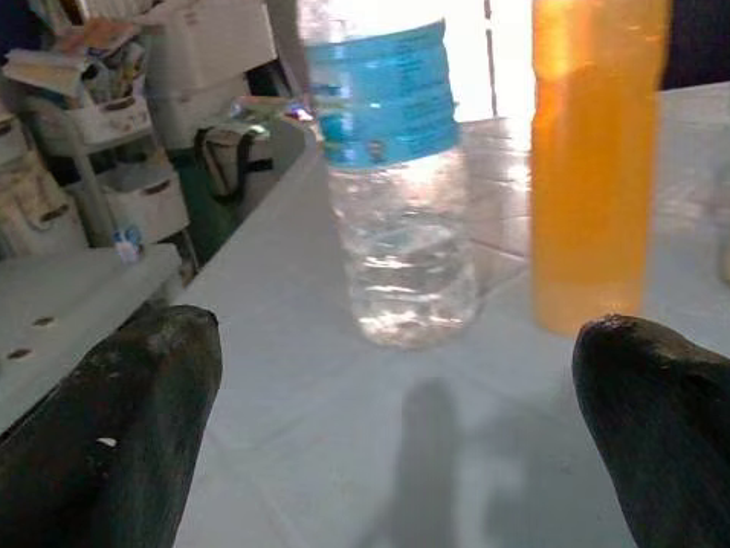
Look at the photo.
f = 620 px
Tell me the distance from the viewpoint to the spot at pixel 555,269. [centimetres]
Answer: 28.4
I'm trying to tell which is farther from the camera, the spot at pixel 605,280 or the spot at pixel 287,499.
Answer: spot at pixel 605,280
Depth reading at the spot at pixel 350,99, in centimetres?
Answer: 25.3
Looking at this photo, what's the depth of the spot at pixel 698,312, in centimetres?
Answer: 30.0
